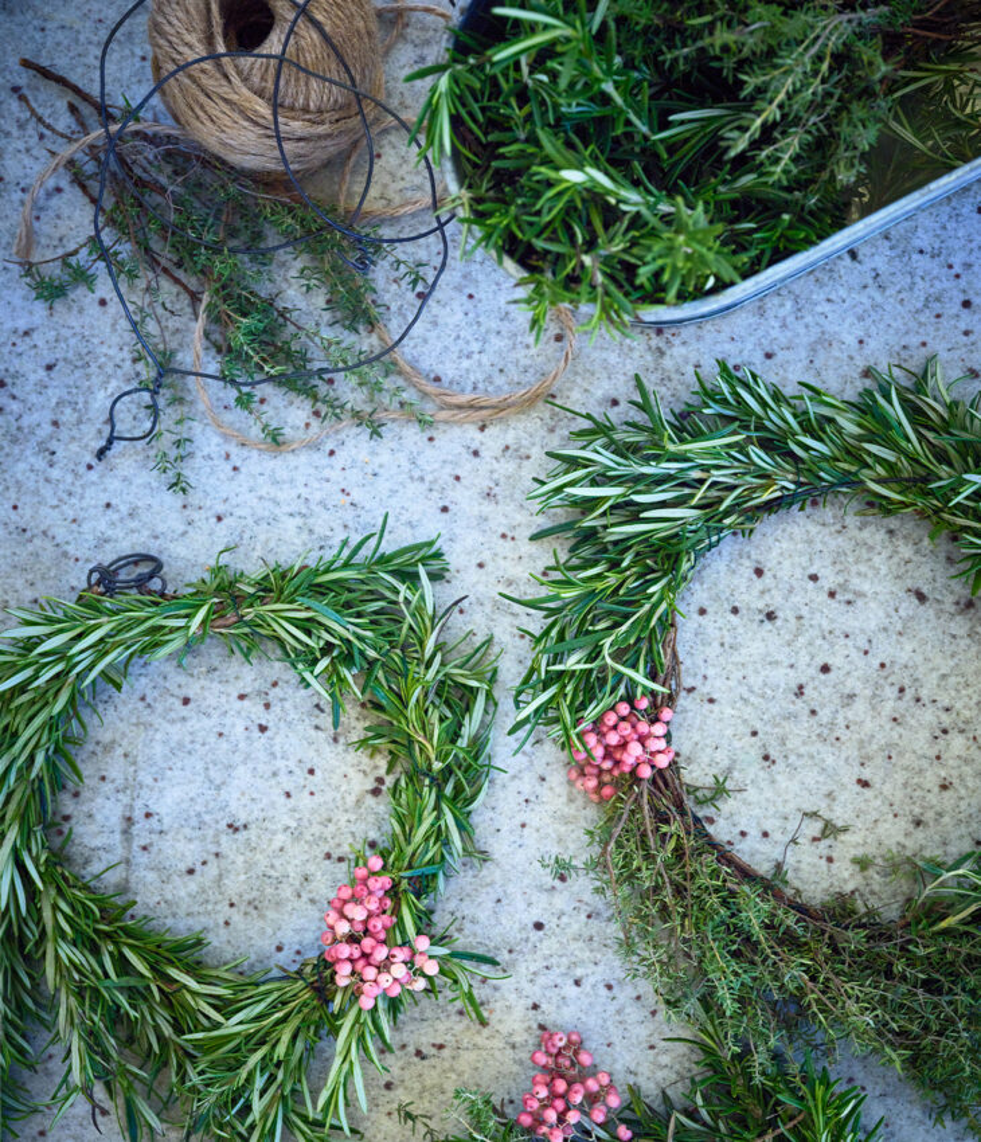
<question>Range to the black wire at (128, 582)? I need it in m. No need to be exact.</question>
<answer>0.45 m</answer>
<question>What distance separates the pile of herbs at (239, 290) from the camera? I need it in m. No need to be exact.</question>
<answer>0.45 m</answer>
<question>distance camera the pink berry cluster at (371, 941)
I need it in m. No need to be exact.</question>
<answer>0.43 m</answer>
<question>From where this photo was taken, how far away is the spot at pixel (942, 323)? I need it in m. No need to be exact.</question>
<answer>0.46 m</answer>
